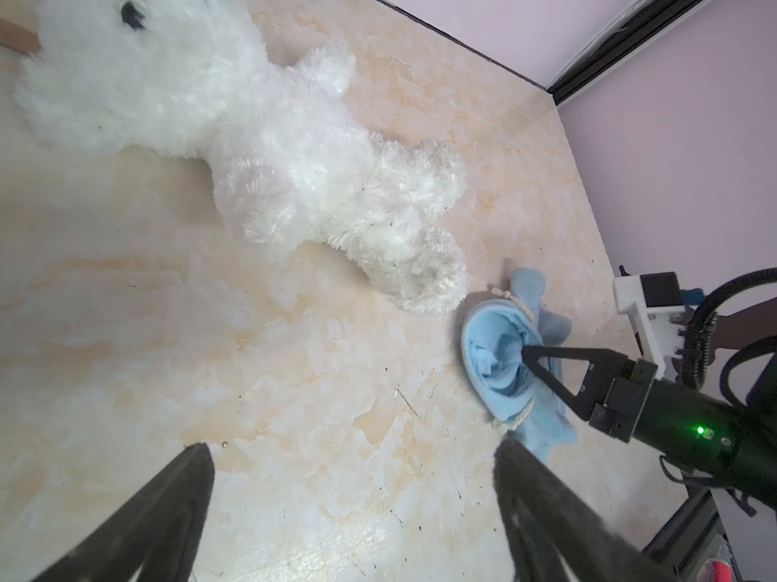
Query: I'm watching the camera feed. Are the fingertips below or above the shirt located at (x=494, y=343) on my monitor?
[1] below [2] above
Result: [1] below
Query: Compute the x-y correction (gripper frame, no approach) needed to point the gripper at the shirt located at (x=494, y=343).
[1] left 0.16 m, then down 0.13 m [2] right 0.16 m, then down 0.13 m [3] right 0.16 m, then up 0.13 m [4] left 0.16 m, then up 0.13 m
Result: [2] right 0.16 m, then down 0.13 m
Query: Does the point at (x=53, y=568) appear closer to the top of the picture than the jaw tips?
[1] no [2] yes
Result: [1] no
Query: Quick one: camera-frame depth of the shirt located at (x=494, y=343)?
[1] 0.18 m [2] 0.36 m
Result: [2] 0.36 m
